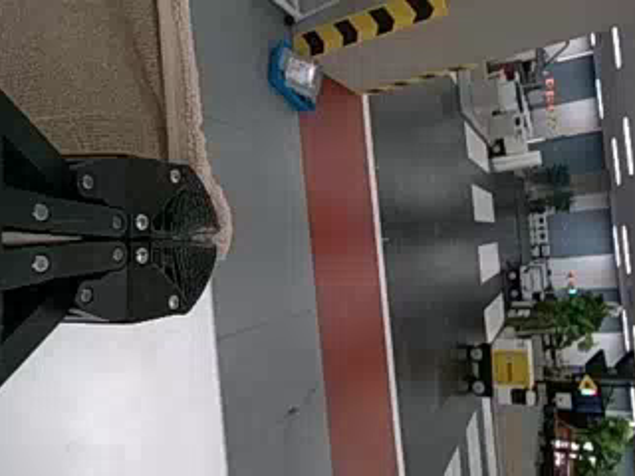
Q1. So how far away from us is the point at 292,242 in this picture? Use feet.
A1. About 6.9 feet.

Q2. i need the depth for the point at 501,143
Use feet.
A2. About 27.0 feet.

Q3. Which object lies further away from the lens, the point at 582,116 or the point at 340,244?
A3. The point at 582,116.

Q4. For this photo, is the point at 588,94 or the point at 387,233 closer to the camera?
A4. The point at 387,233.

Q5. Distance between the point at 292,242 and the point at 340,244 please
Use feet.
A5. About 1.6 feet.

